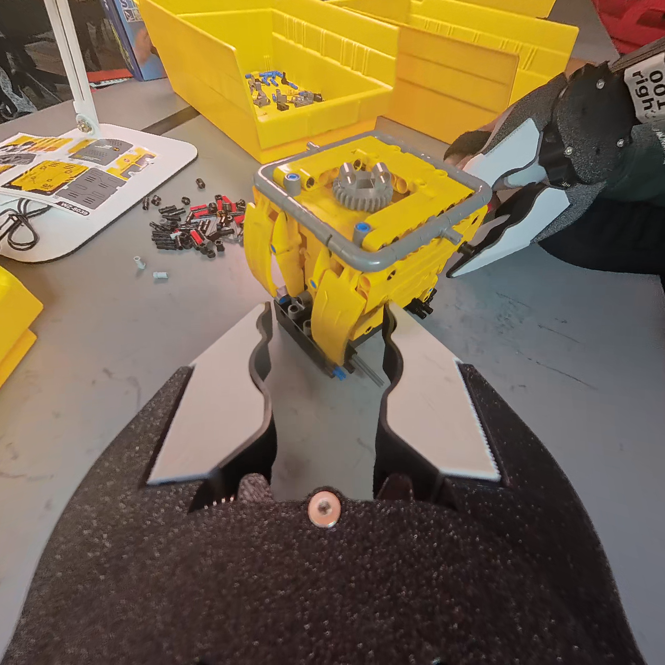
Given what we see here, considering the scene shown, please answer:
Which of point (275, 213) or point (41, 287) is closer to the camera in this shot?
point (275, 213)

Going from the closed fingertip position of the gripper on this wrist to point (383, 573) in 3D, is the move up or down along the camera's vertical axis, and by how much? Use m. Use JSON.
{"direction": "down", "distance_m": 0.053}

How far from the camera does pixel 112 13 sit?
0.39m

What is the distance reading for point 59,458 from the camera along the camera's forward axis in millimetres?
155

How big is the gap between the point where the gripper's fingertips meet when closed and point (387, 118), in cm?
43.0

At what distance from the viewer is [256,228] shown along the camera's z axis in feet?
0.46

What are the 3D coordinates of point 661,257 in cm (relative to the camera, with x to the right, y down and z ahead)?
(30.7, -7.0, 26.0)

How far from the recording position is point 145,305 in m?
0.21

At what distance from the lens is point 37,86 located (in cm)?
173.7

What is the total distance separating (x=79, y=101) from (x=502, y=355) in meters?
0.49

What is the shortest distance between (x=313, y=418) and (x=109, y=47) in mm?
2728

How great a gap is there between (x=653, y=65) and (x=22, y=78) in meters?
2.97

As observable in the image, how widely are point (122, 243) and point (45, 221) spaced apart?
0.07 m

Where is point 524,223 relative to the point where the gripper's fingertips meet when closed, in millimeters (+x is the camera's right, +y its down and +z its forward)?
(144, -67, 56)

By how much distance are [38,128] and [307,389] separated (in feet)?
1.62

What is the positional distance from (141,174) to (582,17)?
1.06m

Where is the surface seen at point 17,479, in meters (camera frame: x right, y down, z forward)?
(-0.167, 0.078, 0.148)

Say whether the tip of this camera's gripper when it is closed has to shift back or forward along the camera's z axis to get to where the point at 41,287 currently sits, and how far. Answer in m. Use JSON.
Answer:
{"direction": "forward", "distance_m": 0.065}

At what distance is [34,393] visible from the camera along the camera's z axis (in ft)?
0.57

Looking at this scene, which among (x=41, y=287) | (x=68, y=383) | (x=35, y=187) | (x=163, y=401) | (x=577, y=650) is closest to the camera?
(x=577, y=650)

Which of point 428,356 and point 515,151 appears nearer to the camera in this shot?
point 428,356

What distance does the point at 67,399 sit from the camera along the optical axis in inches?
6.79

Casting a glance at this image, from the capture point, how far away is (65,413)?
0.551 ft

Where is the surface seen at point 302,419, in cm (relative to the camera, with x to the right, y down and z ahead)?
(-1.9, 5.5, 17.5)

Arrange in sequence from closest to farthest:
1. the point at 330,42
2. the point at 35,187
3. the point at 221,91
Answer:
1. the point at 35,187
2. the point at 221,91
3. the point at 330,42

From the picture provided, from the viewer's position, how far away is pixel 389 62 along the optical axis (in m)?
0.34

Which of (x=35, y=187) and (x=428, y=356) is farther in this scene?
(x=35, y=187)
